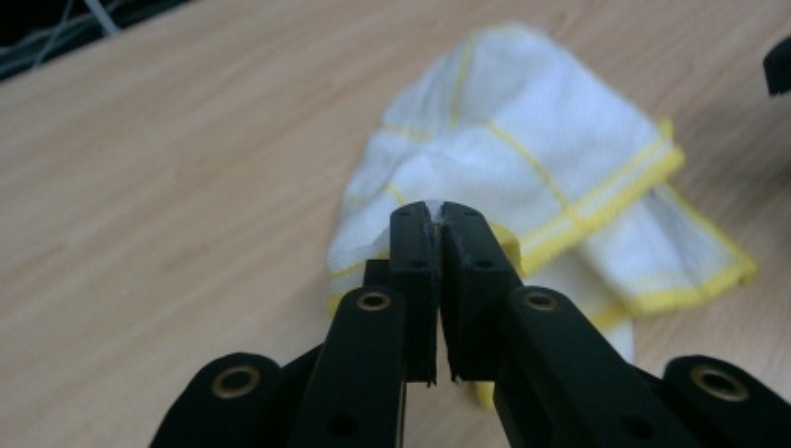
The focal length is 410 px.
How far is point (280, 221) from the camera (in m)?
0.206
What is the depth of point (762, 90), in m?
0.228
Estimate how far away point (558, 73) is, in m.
0.143
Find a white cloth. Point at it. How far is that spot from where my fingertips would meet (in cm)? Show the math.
Where the fingertips would meet: at (430, 251), depth ≈ 11.4 cm
White cloth: at (521, 140), depth ≈ 13.7 cm
Ahead = object depth − fingertip depth = 13.7 − 11.4 = 2.3 cm
Right of the fingertips ≈ 3.3 cm
Down from the fingertips ≈ -3.6 cm
Total distance = √(ahead² + right² + down²) = √(2.3² + 3.3² + (-3.6)²) = 5.4 cm
